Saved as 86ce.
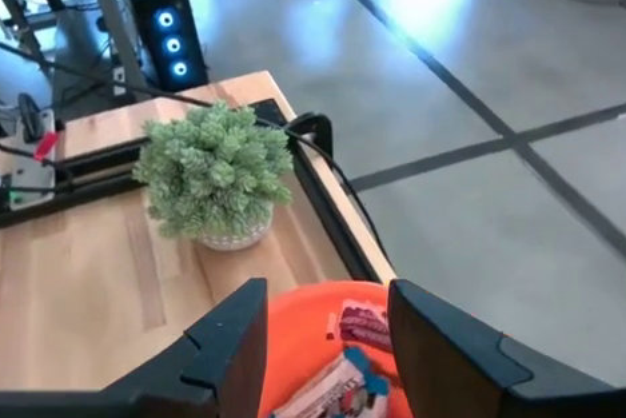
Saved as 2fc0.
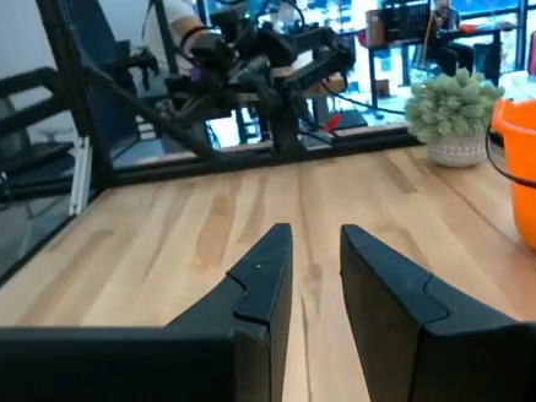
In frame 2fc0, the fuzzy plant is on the right.
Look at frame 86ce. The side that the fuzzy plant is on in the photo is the left.
